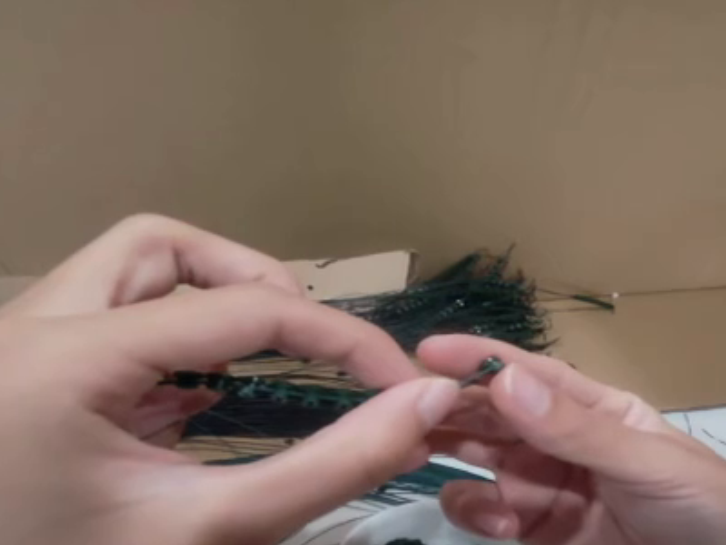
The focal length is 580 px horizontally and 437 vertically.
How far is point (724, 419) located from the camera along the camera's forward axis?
0.404 meters

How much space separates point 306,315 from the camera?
108 mm

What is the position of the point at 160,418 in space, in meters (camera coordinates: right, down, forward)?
(-0.044, 0.041, 0.122)

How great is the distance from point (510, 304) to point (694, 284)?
221mm

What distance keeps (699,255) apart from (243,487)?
0.548 m

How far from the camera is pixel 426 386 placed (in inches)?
4.47

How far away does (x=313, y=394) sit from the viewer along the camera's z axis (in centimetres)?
11.5

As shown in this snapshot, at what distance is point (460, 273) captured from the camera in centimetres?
48.5

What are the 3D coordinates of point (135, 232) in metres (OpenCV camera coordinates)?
(-0.044, -0.009, 0.123)

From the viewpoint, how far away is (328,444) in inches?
3.87

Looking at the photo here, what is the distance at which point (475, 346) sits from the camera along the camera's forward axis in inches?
5.13

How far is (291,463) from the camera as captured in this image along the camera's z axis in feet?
0.312

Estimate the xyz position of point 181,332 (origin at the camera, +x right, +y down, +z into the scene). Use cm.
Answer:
(-2.9, 1.3, 9.6)

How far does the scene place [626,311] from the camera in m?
0.517
